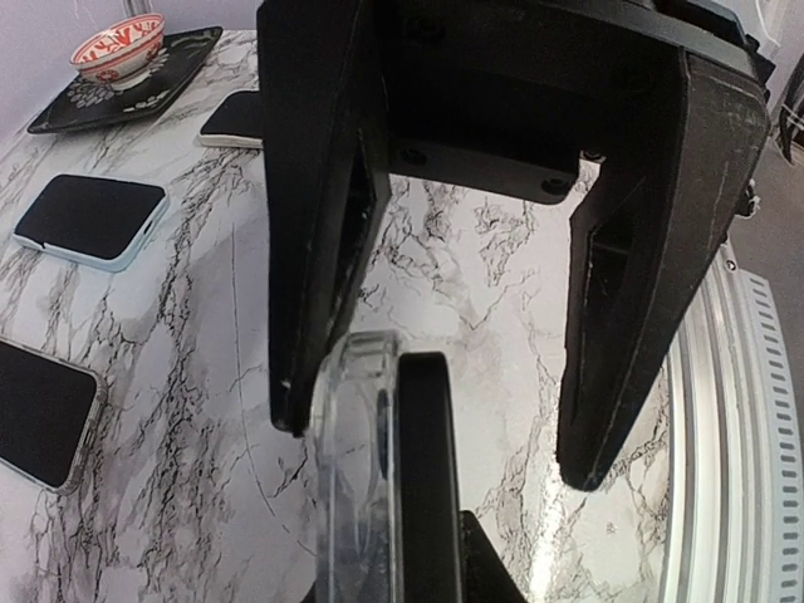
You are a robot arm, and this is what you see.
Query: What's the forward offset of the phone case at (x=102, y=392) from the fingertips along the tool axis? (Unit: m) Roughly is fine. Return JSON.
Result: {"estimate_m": 0.09}
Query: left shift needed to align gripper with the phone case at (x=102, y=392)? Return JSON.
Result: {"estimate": true}
